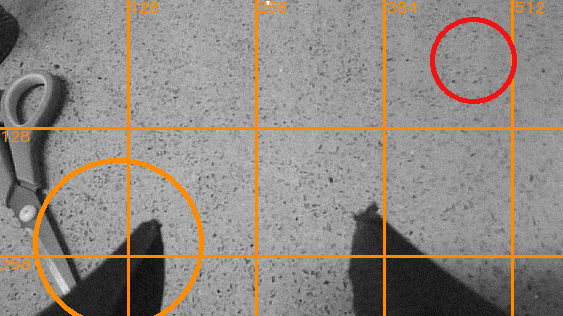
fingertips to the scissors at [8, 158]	9.4 inches
